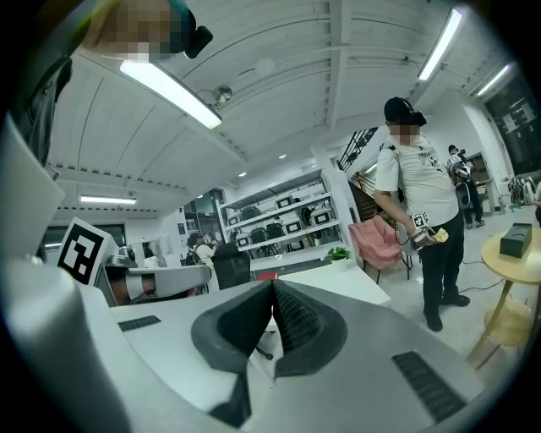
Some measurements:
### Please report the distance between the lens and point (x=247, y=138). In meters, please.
It's about 2.203 m away.

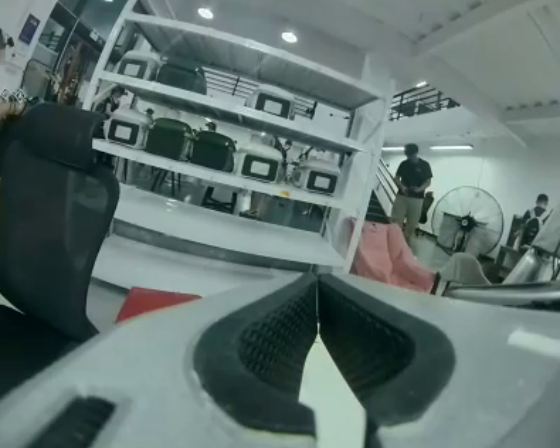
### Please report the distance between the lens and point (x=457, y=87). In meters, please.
It's about 1.792 m away.

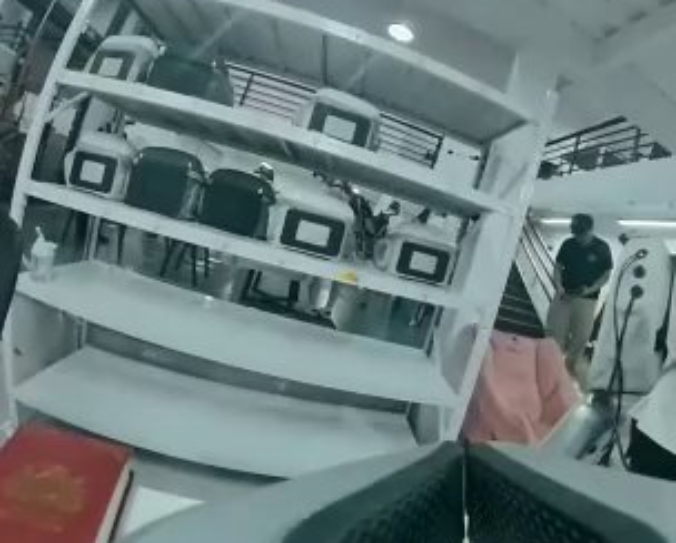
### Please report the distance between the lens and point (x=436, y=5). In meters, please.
It's about 1.691 m away.

